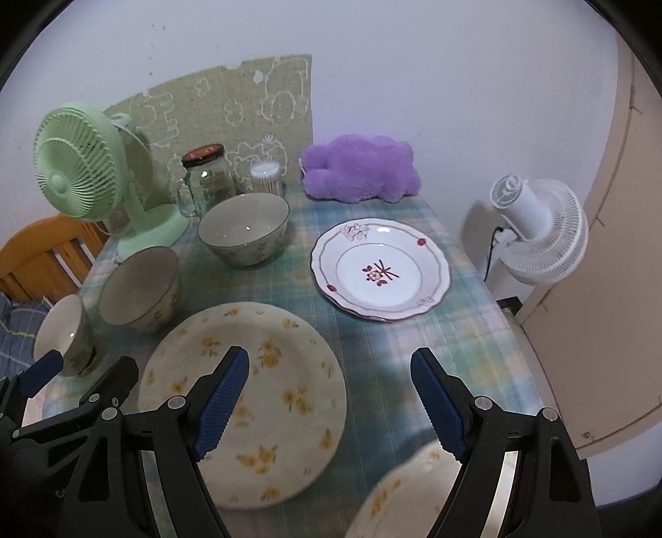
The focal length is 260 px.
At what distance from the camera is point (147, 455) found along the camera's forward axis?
0.168 metres

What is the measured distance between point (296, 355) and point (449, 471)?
0.172m

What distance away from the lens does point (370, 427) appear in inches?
8.14

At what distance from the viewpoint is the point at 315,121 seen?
41.4 cm

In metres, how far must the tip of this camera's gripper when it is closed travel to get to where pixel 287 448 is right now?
0.118

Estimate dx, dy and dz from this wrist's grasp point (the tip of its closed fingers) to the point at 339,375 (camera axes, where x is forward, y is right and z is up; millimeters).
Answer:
(83, 8, -43)

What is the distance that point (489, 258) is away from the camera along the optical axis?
538mm

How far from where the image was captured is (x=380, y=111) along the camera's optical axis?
41.1 cm

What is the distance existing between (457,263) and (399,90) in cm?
35.0

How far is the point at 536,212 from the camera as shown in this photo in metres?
0.403

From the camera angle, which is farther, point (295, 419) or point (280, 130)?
point (280, 130)

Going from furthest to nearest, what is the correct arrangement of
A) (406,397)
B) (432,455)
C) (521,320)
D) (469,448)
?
(521,320) → (406,397) → (432,455) → (469,448)

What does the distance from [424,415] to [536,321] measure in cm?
119.4

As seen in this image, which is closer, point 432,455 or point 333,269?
point 432,455

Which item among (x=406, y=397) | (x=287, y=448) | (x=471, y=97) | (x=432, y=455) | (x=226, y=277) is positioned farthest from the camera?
(x=471, y=97)

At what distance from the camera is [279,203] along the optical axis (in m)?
0.338

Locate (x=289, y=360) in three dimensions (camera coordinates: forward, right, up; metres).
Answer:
(0.237, -0.039, -0.074)

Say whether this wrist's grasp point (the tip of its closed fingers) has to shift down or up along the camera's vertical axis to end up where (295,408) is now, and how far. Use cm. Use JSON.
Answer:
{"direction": "down", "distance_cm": 7.6}

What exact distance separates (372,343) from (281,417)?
123 mm

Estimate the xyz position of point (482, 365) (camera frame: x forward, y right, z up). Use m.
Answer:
(0.240, 0.173, -0.093)

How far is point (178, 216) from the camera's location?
41.7cm

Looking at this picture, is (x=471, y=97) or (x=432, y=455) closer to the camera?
(x=432, y=455)

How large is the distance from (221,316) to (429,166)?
20.91 inches

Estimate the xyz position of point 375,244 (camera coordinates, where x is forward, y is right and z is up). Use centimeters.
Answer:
(36.3, 6.7, 5.6)

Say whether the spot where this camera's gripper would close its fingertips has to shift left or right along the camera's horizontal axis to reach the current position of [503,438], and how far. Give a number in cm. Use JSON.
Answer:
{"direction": "right", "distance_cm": 5.1}

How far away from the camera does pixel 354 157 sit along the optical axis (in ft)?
1.336

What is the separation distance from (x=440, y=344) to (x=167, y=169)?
0.576m
